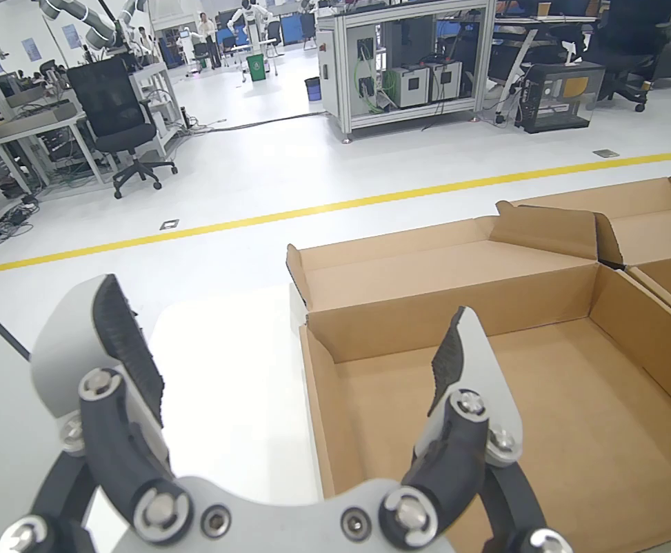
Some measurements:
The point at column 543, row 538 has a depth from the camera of 0.068 m.
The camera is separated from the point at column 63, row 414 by 0.072 m.
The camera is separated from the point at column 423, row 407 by 0.319 m.
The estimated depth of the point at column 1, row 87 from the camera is 3.286 m.
